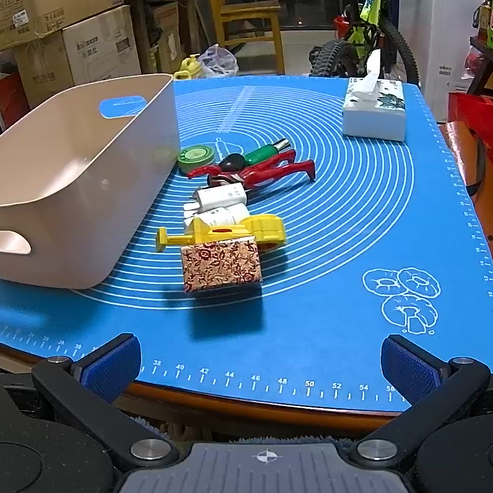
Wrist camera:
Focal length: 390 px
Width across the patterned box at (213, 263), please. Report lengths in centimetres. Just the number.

3

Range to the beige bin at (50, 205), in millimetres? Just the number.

268

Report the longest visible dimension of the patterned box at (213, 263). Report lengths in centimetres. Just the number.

6

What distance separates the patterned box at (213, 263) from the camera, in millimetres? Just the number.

289

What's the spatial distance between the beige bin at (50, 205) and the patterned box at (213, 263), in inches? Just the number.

5

